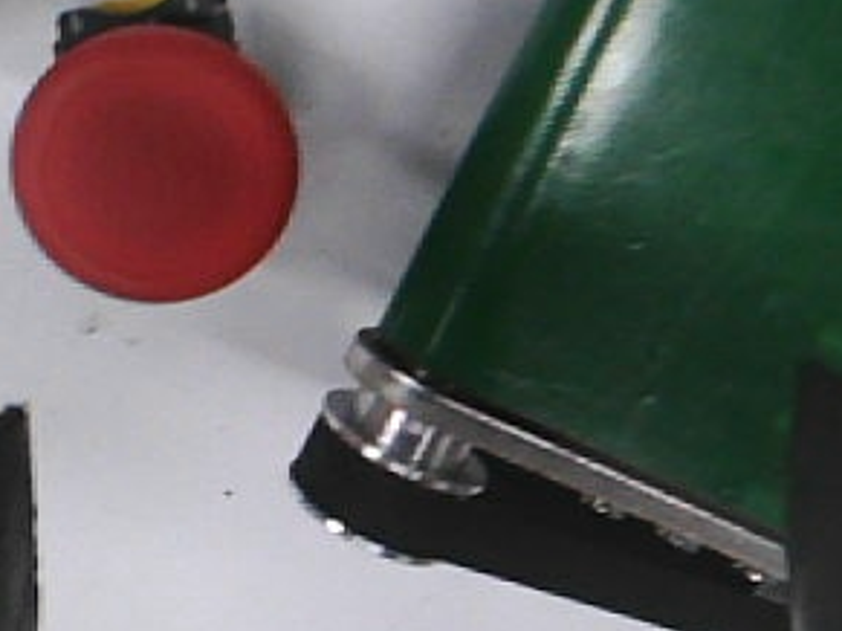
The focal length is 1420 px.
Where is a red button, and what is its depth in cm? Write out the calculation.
Pixel: (154, 154)
Endpoints: (13, 163), (296, 163)
Size in pixels = 296 - 13 = 283 px
True size ≈ 3.8 cm
Depth = focal length · true size / size in pixels = 1420 · 3.8 / 283 = 19.1 cm
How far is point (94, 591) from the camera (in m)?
0.28
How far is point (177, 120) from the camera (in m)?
0.19
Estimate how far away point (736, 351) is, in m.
0.21
